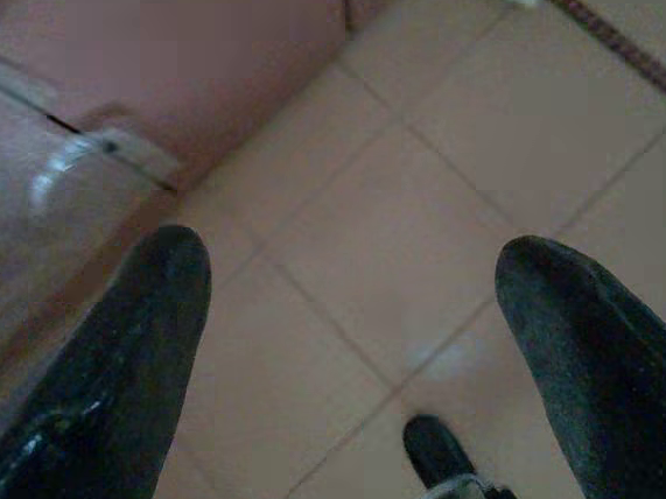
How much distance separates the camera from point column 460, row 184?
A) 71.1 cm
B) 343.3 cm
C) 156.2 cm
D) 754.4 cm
A
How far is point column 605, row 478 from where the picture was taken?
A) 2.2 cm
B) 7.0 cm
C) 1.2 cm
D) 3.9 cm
B
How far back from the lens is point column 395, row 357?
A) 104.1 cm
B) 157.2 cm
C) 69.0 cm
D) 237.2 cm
C
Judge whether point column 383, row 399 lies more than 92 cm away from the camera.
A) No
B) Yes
A
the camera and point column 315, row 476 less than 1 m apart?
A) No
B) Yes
B
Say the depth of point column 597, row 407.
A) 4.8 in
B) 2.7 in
B
